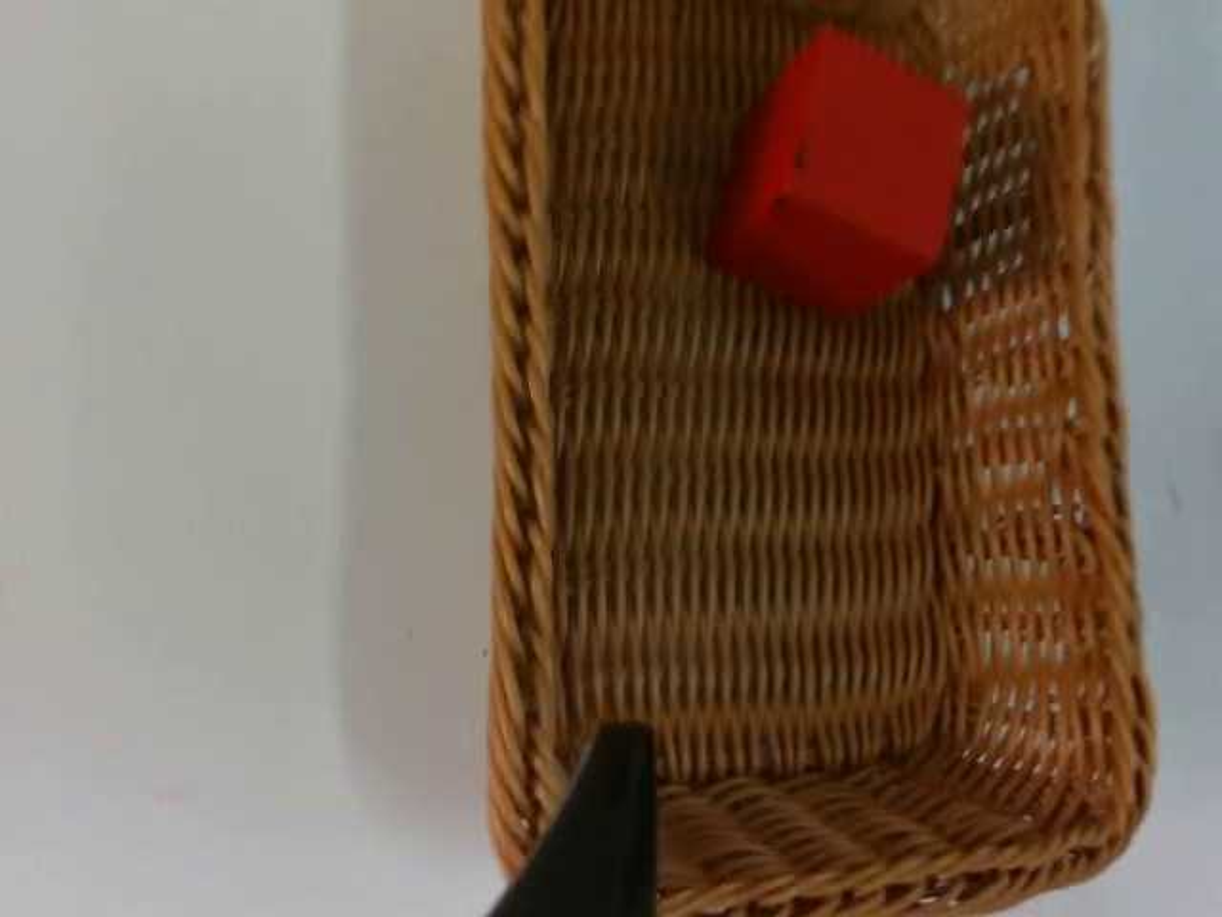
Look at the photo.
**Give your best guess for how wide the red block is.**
6.5 cm

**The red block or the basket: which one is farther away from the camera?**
the basket

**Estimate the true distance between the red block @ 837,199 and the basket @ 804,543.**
10.2 cm

